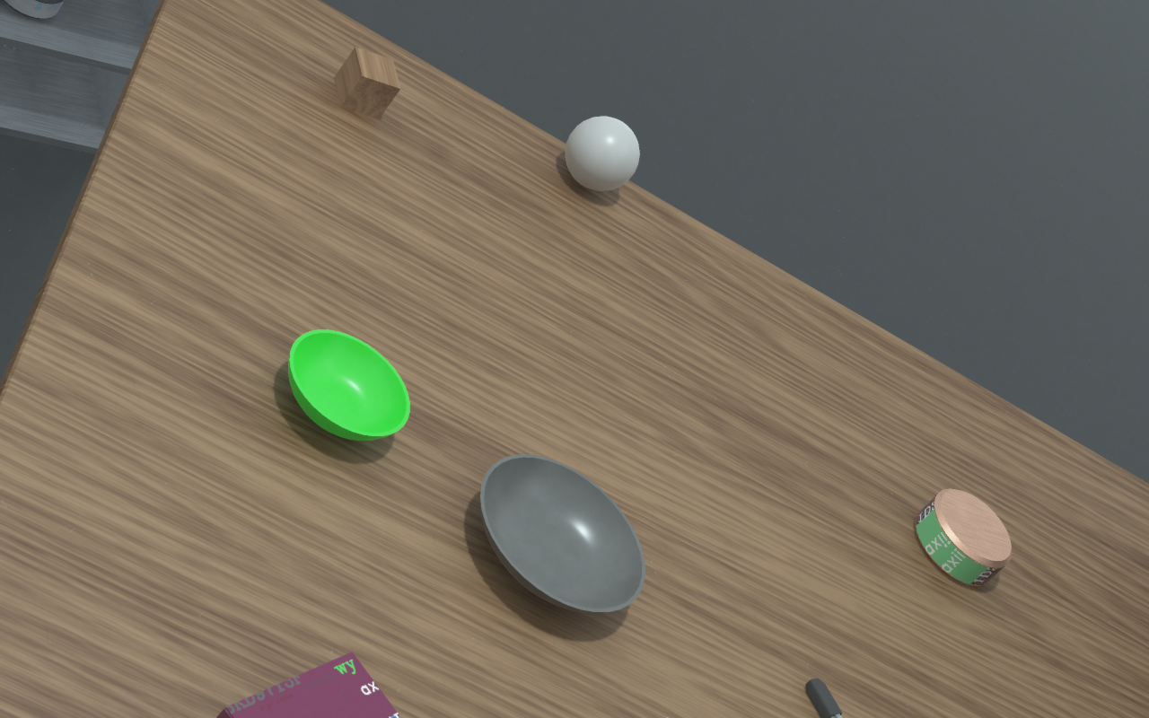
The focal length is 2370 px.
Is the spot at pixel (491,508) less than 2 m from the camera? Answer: Yes.
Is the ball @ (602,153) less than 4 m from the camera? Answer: Yes.
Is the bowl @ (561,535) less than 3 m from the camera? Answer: Yes.
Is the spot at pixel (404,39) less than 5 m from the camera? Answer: Yes.
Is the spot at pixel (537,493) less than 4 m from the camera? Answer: Yes.
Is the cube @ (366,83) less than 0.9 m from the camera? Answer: No.
